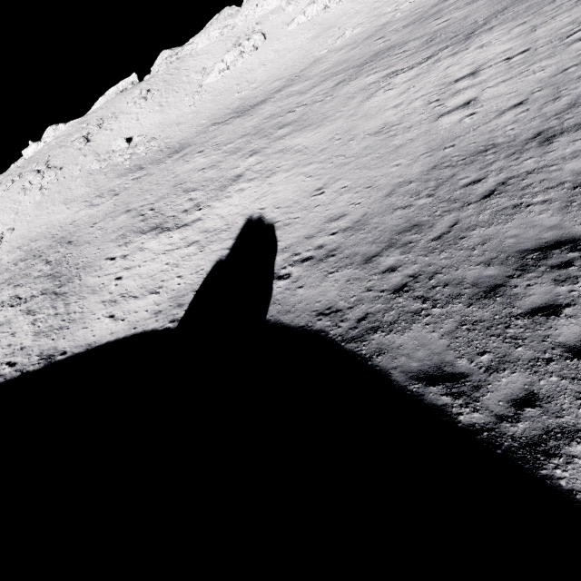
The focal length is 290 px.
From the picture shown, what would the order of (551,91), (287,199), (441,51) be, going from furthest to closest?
(441,51) > (287,199) > (551,91)

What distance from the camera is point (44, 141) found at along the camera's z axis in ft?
188

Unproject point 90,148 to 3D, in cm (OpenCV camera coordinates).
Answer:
(-3155, -2239, 4578)

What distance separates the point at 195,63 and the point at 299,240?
2303 inches

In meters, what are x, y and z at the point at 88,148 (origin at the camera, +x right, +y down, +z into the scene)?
(-31.96, -22.48, 45.97)

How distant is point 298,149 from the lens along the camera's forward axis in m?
21.4

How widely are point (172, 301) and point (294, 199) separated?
907cm

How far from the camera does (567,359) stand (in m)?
4.94

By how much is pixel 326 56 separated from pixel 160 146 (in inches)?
1006

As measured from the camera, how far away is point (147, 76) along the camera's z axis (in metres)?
63.8

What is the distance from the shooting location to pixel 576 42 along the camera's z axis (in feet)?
38.0

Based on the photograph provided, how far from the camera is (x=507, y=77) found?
12836 mm

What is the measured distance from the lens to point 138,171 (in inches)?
1485

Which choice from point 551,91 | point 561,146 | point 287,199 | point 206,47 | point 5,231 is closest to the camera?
point 561,146

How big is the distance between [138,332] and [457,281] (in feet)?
47.5

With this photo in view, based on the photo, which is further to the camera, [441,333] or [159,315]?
[159,315]

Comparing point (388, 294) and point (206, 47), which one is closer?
point (388, 294)

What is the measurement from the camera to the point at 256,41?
47.7m

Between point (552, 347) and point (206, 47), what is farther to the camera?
point (206, 47)

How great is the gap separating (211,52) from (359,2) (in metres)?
27.2

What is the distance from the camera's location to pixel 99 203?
34.3m

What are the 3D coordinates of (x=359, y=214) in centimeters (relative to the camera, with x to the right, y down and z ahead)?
(301, -333, 1277)

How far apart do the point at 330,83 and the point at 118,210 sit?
24.4 meters
